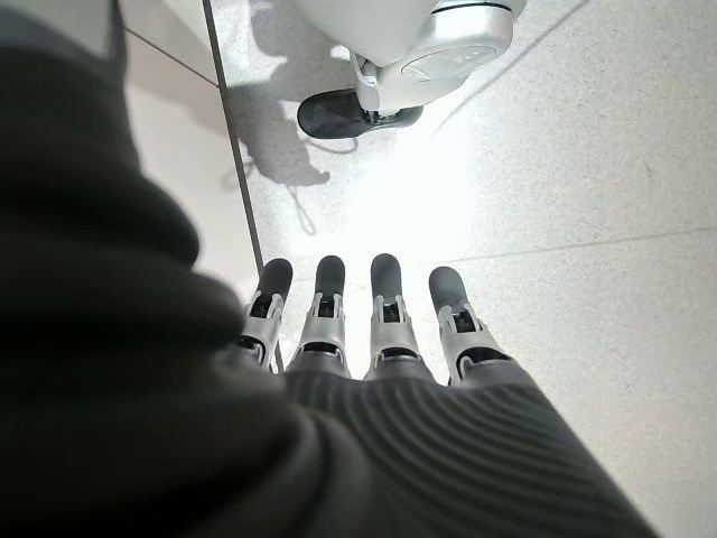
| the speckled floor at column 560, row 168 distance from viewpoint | 46.0 centimeters |
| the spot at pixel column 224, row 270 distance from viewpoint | 35.8 centimeters |
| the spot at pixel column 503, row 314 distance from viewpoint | 51.7 centimeters |
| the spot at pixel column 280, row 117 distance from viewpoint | 46.5 centimeters |
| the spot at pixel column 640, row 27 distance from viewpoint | 41.1 centimeters |
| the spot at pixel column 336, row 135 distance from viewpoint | 45.1 centimeters |
